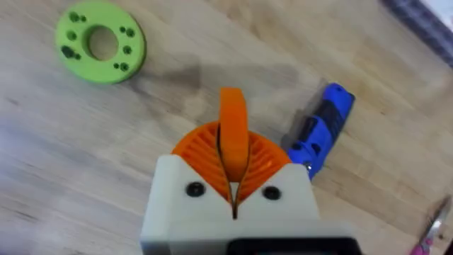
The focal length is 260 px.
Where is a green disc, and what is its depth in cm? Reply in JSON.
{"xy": [88, 15], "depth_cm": 28.5}
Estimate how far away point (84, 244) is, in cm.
33.7
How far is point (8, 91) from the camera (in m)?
0.297
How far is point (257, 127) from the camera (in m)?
0.363
